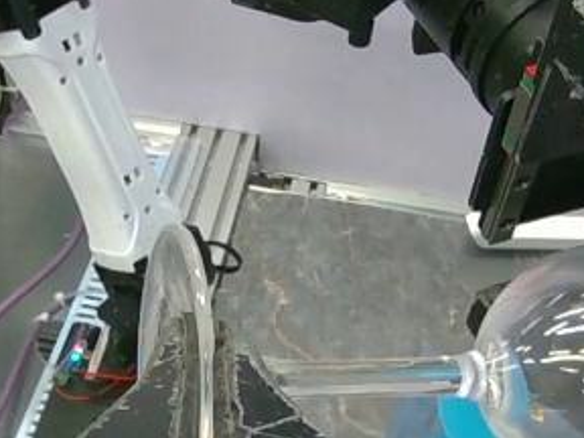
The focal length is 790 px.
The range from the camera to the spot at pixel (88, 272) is 30.1 in.
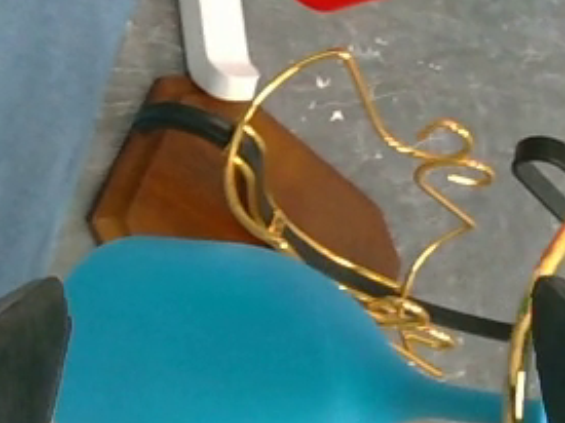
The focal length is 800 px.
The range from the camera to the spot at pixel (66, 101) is 14.7 in.
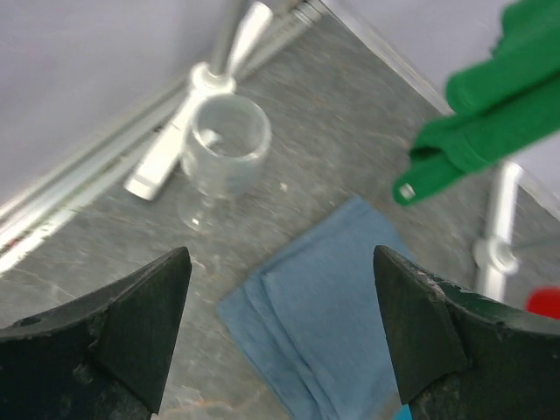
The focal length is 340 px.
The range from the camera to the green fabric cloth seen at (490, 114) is 11.0 in.
